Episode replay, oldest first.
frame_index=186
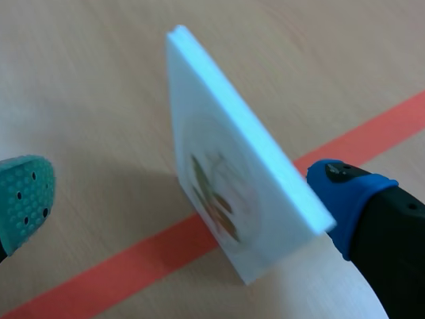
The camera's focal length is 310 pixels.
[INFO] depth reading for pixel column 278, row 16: 9.0 inches
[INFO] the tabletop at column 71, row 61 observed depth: 8.2 inches
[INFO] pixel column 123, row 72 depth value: 8.1 inches
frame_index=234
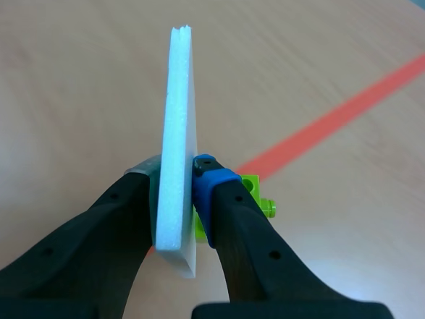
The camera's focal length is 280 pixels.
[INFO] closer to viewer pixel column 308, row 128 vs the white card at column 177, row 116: the white card at column 177, row 116
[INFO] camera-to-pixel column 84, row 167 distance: 8.8 inches
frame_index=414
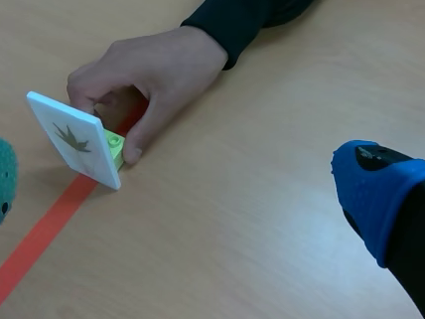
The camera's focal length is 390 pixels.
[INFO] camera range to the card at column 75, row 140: 11.1 inches
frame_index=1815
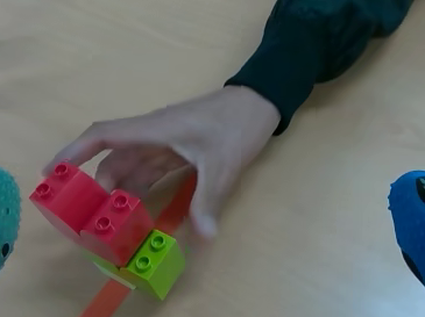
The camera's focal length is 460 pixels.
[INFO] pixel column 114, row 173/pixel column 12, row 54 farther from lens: pixel column 12, row 54
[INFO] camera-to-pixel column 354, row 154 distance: 15.2 inches
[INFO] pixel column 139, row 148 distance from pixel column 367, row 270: 7.5 inches
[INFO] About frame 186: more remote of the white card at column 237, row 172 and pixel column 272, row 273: pixel column 272, row 273
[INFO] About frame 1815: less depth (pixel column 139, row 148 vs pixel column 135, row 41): pixel column 139, row 148
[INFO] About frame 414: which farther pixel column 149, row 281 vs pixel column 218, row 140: pixel column 218, row 140
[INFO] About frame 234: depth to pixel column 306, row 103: 11.7 inches
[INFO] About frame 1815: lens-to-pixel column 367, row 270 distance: 12.8 inches
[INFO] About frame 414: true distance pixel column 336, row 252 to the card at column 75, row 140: 8.5 inches
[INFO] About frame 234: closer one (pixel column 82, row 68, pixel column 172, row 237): pixel column 172, row 237
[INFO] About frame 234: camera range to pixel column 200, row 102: 10.9 inches
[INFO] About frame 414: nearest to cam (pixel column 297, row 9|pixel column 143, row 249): pixel column 143, row 249
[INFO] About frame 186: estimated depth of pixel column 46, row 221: 6.4 inches
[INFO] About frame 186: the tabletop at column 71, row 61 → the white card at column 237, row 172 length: 6.8 inches
